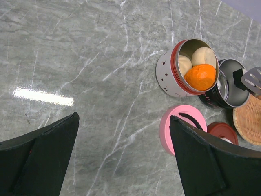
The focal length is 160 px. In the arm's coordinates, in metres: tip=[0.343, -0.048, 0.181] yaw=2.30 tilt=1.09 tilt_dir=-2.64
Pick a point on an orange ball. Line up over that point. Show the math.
Orange ball: pixel (199, 77)
Where the gripper would land: (91, 121)
Offset right in the picture ≈ 0.179 m
Offset up in the picture ≈ 0.082 m
Picture right, in the arm's axes = (cos(yaw), sin(yaw)) = (cos(2.30), sin(2.30)) = (-0.666, 0.746)
Picture up, in the arm's axes = (-sin(yaw), cos(yaw)) = (-0.746, -0.666)
Move = offset right * picture right + offset up * picture up = 0.179 * (-0.666, 0.746) + 0.082 * (-0.746, -0.666) = (-0.180, 0.079) m
Target = tip + move = (0.343, -0.048) + (-0.180, 0.079) = (0.163, 0.031) m
Length of the move = sqrt((-0.180)^2 + 0.079^2) = 0.197 m
Lined up already (within 0.02 m)? 0.197 >= 0.02, so no
